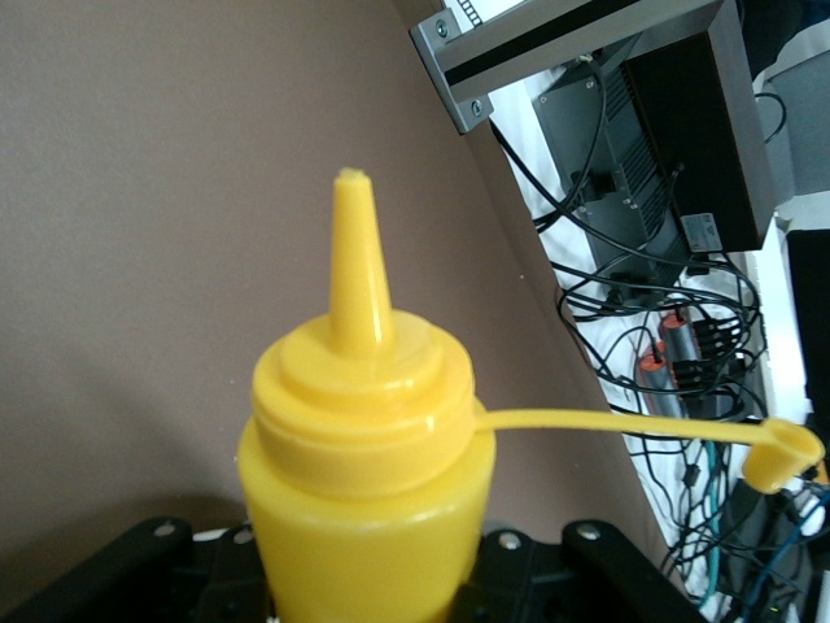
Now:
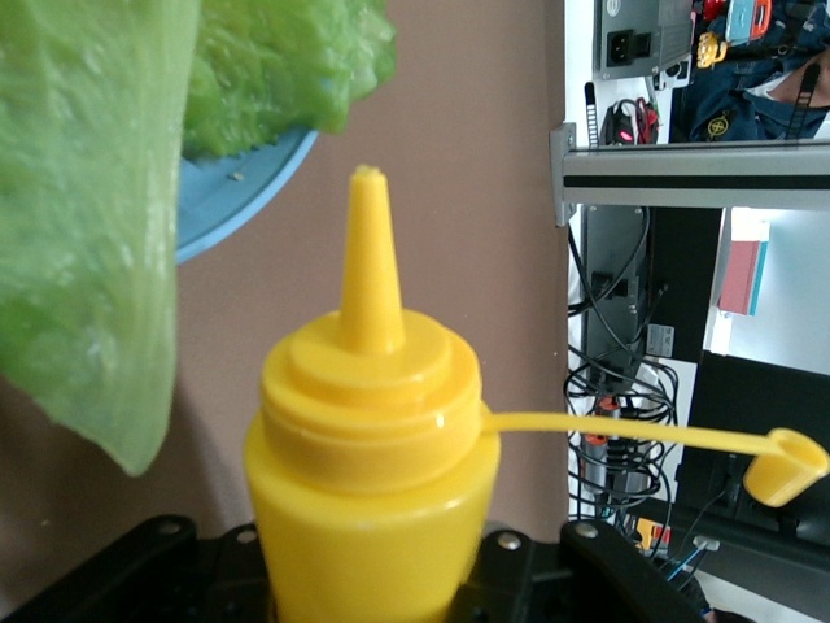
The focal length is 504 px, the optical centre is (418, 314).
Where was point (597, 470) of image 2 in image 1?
[665, 400]
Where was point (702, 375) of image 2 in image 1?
[801, 261]
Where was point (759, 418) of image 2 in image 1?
out of view
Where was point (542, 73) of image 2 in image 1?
out of view
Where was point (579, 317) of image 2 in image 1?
[568, 229]
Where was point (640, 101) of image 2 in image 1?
out of view
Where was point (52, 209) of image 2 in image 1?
out of view
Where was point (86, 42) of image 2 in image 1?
out of view
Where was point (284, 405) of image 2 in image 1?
moved
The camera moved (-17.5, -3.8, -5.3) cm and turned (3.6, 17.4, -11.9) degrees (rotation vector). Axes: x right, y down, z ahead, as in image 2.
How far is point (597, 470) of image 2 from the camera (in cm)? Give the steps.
In image 1: (665, 400)
Lens distortion: small
Corrected for the turn = (665, 400) rotated by (-3.6, -17.4, 11.9) degrees = (475, 455)
Shift in x = 475 - 597 = -122 px
Pixels from centre = 475 - 418 = 57 px
Depth = (focal length * move right - pixels from centre * move ahead) / shift = (504 * (-17.5) - 57 * (-5.3)) / (-122) = (-8820 - (-302.1)) / (-122) = -8517.9 / (-122) = 69.8 cm
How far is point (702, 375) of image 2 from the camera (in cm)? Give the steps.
In image 1: (801, 261)
Lens distortion: small
Corrected for the turn = (801, 261) rotated by (-3.6, -17.4, 11.9) degrees = (600, 352)
Shift in x = 600 - 702 = -102 px
Pixels from centre = 600 - 418 = 182 px
Depth = (focal length * move right - pixels from centre * move ahead) / shift = (504 * (-17.5) - 182 * (-5.3)) / (-102) = (-8820 - (-964.6)) / (-102) = -7855.4 / (-102) = 77.0 cm
